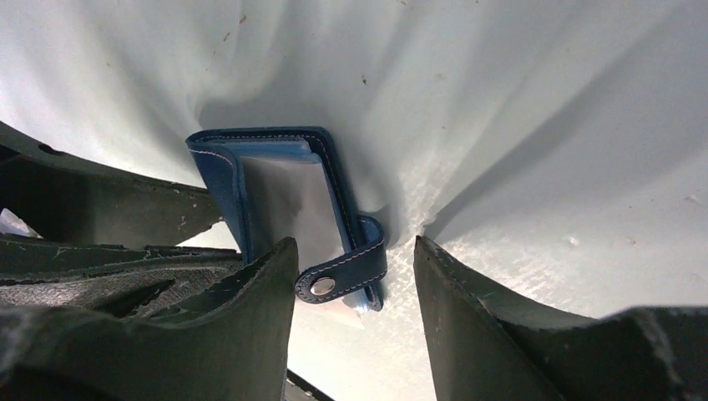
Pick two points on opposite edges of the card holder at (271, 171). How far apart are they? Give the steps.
Physical span: about 5.1 cm
Opposite edges: (239, 245), (349, 190)
Span in the image = sqrt((349 - 239)^2 + (245 - 190)^2) = 123 px
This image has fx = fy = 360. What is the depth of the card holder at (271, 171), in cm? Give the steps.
Depth = focal length * physical span / span in the image = 360 * 5.1 / 123 = 14.9 cm
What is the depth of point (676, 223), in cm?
10.0
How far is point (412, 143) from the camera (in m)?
0.122
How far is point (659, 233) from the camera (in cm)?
10.4
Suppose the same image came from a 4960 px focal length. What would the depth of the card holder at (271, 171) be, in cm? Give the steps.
Depth = focal length * physical span / span in the image = 4960 * 5.1 / 123 = 205.7 cm
